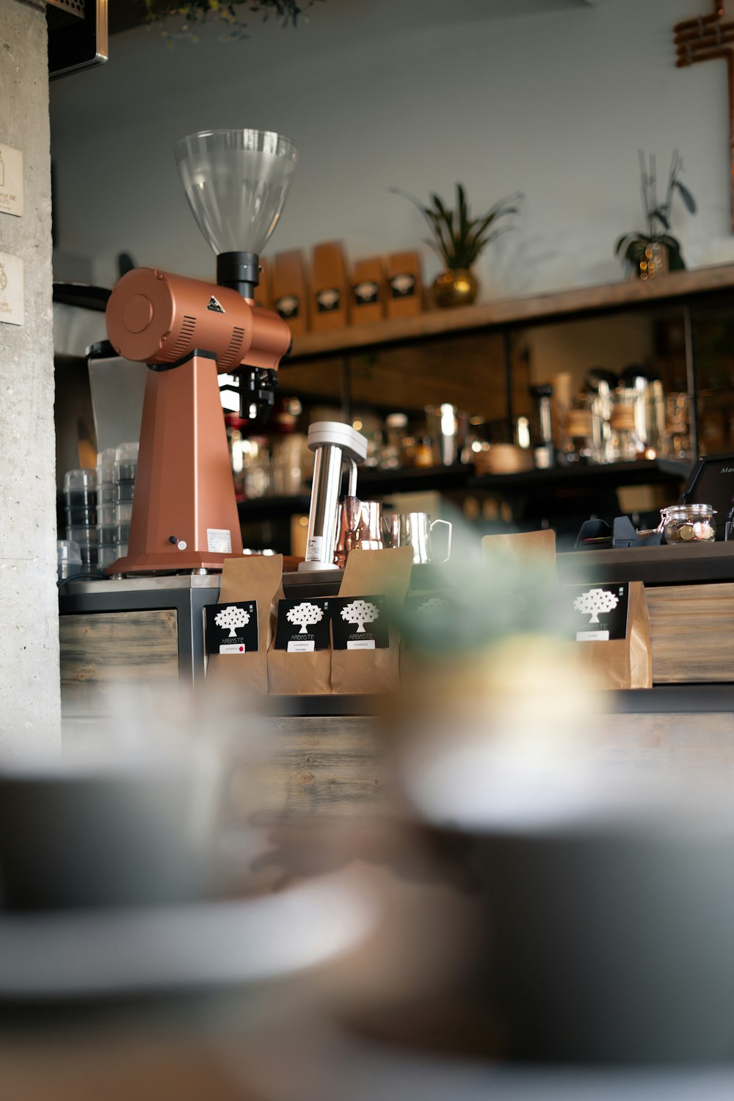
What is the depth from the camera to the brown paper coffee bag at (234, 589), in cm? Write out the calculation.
Edge pixels: (256, 555), (235, 689)
Physical size parallel to the image plane ~ 22.4 cm
Size in the image = sqrt((256 - 235)**2 + (689 - 555)**2) = 136 px
Focal length ~ 1140 px
Depth = focal length * physical size / size in the image = 1140 * 22.4 / 136 = 187.8 cm
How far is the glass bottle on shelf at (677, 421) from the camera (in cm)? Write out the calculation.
Edge pixels: (677, 392), (678, 458)
Physical size parallel to the image plane ~ 24.3 cm
Size in the image = sqrt((678 - 677)**2 + (458 - 392)**2) = 66 px
Depth = focal length * physical size / size in the image = 1140 * 24.3 / 66 = 419.7 cm
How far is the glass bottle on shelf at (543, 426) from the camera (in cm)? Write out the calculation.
Edge pixels: (541, 384), (543, 468)
Physical size parallel to the image plane ~ 32.2 cm
Size in the image = sqrt((543 - 541)**2 + (468 - 384)**2) = 84 px
Depth = focal length * physical size / size in the image = 1140 * 32.2 / 84 = 437.0 cm
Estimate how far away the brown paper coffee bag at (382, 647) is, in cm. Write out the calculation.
Edge pixels: (376, 550), (359, 694)
Physical size parallel to the image plane ~ 22.6 cm
Size in the image = sqrt((376 - 359)**2 + (694 - 550)**2) = 145 px
Depth = focal length * physical size / size in the image = 1140 * 22.6 / 145 = 177.7 cm
